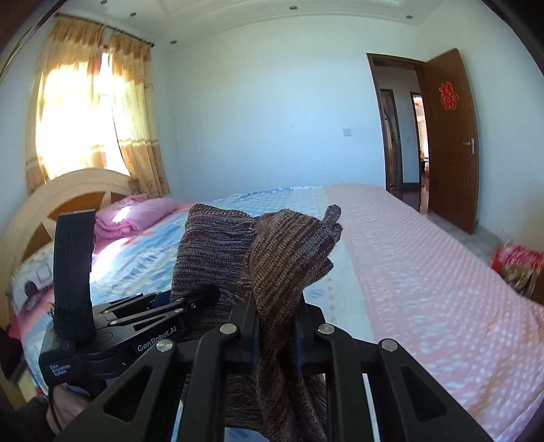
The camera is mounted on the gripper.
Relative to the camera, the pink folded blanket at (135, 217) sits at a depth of 4ft.
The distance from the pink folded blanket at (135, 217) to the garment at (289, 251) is 4ft.
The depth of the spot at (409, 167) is 11ft.
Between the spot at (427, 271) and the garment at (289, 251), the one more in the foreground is the garment at (289, 251).
